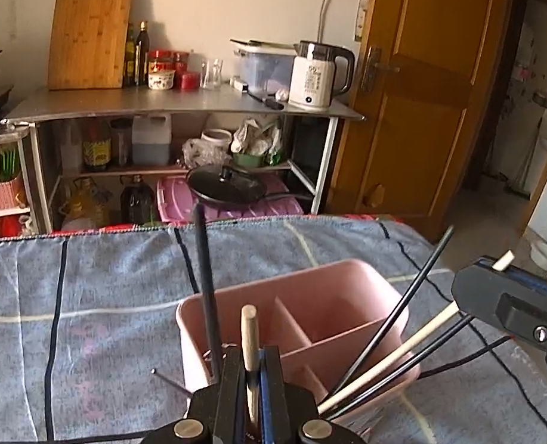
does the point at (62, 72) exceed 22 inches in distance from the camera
Yes
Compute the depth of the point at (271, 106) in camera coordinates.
1183 millimeters
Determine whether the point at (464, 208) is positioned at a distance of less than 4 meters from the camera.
Yes
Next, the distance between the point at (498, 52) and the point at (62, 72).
1956 millimeters
